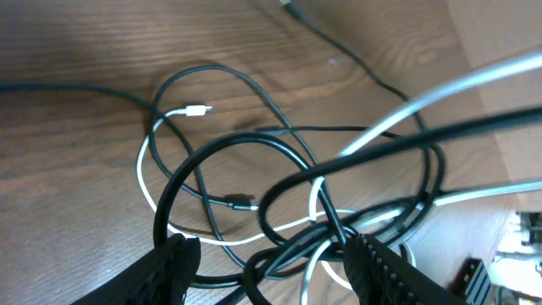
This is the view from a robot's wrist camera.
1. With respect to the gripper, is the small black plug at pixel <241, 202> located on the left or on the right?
Left.
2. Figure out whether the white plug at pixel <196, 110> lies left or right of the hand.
Left.
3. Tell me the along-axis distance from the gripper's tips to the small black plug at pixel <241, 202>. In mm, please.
151 millimetres.
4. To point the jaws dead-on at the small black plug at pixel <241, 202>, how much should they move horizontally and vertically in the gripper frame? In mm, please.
30 millimetres to the left, 91 millimetres down.
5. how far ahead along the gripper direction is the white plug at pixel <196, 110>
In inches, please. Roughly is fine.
7 inches.
